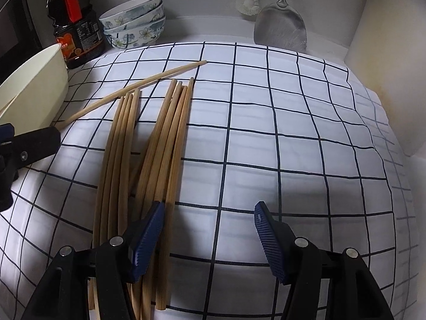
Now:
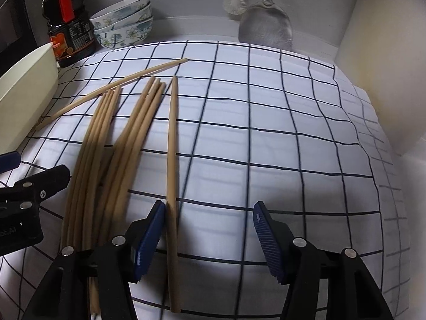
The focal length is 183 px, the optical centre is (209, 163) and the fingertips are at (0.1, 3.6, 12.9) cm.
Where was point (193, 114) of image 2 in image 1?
[218, 119]
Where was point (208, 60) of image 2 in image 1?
[228, 63]
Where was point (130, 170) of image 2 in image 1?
[162, 179]
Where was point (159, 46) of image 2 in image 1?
[175, 47]
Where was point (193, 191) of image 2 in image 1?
[230, 200]
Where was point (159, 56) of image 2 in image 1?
[176, 57]
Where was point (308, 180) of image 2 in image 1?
[331, 184]
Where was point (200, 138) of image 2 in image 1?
[229, 144]
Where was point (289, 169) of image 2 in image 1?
[314, 174]
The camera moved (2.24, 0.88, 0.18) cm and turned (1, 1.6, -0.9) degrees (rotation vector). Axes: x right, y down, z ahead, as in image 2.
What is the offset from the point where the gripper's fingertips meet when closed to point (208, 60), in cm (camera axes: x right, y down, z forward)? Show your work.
In image 1: (228, 63)
Lens distortion: too large to triangulate
Depth ≈ 22.6 cm
Right of the camera ≈ -0.1 cm
Down from the camera ≈ -14.3 cm
From the fingertips = (right, down, depth) - fingertips = (-0.1, -14.3, 22.6) - (0.1, 3.6, 12.9) = (-0.2, -17.9, 9.7) cm
Would the fingertips close on that exact spot? no
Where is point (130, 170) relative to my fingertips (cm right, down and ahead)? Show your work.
In image 1: (162, 179)
Lens distortion: too large to triangulate
Depth ≈ 13.9 cm
Right of the camera ≈ -6.4 cm
Down from the camera ≈ 0.6 cm
From the fingertips = (right, down, depth) - fingertips = (-6.4, 0.6, 13.9) - (0.1, 3.6, 12.9) = (-6.5, -3.0, 1.0) cm
Would the fingertips close on that exact spot? no
